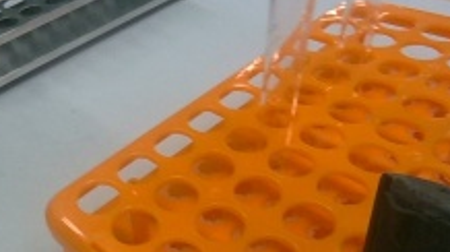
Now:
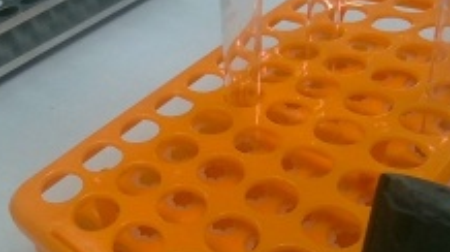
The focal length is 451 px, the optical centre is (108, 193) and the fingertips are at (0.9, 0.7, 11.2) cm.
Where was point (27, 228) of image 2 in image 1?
[64, 237]
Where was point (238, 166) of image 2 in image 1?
[274, 187]
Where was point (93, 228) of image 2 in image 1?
[133, 242]
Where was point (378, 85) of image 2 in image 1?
[410, 113]
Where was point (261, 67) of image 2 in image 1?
[296, 88]
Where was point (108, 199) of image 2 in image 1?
[146, 212]
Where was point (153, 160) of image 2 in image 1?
[189, 175]
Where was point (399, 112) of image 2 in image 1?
[431, 142]
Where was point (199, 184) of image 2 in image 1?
[236, 204]
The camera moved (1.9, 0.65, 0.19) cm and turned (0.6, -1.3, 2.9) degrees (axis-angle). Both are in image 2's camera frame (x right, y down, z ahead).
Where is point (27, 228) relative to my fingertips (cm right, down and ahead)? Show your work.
Match in image 1: (64, 237)
Lens distortion: small
Without the rotation = (64, 237) rotated by (-0.6, 1.3, -2.9) degrees = (77, 244)
Disparity in x = 77 − 27 = 50 px
Pixels from centre = 77 − 108 = -31 px
Depth = (focal length × move right − pixels from centre × move ahead) ÷ disparity = (451 × 1.9 − (-31) × 0.19) ÷ 50 = (856.9 − (-5.89)) ÷ 50 = 862.79 ÷ 50 = 17.3 cm
Right of the camera = (x − centre x) × depth ÷ focal length = (27 − 108) × 17.3 ÷ 451 = -3.1 cm
Down from the camera = (y − centre y) × depth ÷ focal length = (228 − 193) × 17.3 ÷ 451 = 1.3 cm
From the fingertips = (right, down, depth) − fingertips = (-3.1, 1.3, 17.3) − (0.9, 0.7, 11.2) = (-4.0, 0.6, 6.1) cm
Is that point where the fingertips would close? no
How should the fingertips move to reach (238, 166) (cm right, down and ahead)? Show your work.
Match in image 1: (274, 187)
Lens distortion: small
Without the rotation = (274, 187) rotated by (-0.6, 1.3, -2.9) degrees = (285, 183)
Disparity in x = 285 − 238 = 47 px
Pixels from centre = 285 − 108 = 177 px
Depth = (focal length × move right − pixels from centre × move ahead) ÷ disparity = (451 × 1.9 − 177 × 0.19) ÷ 47 = (856.9 − 33.63) ÷ 47 = 823.27 ÷ 47 = 17.5 cm
Right of the camera = (x − centre x) × depth ÷ focal length = (238 − 108) × 17.5 ÷ 451 = 5.0 cm
Down from the camera = (y − centre y) × depth ÷ focal length = (166 − 193) × 17.5 ÷ 451 = -1.0 cm
From the fingertips = (right, down, depth) − fingertips = (5.0, -1.0, 17.5) − (0.9, 0.7, 11.2) = (4.1, -1.7, 6.3) cm
Is that point where the fingertips would close? no
